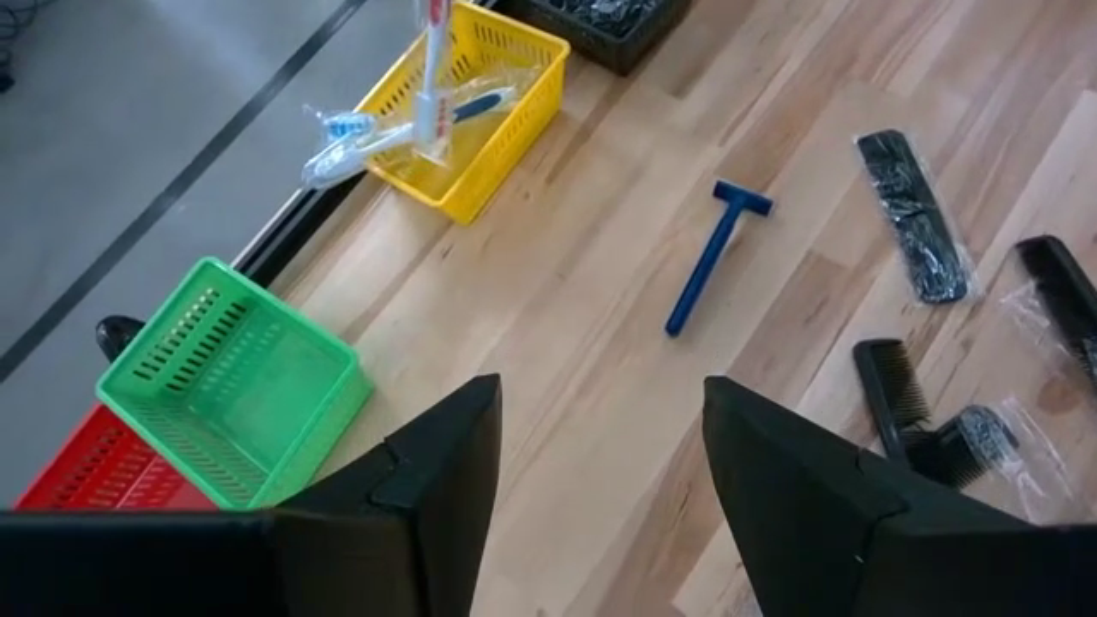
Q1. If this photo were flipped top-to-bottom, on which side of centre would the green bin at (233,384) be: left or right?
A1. Left

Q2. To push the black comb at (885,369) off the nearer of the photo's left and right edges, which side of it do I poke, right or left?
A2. Left

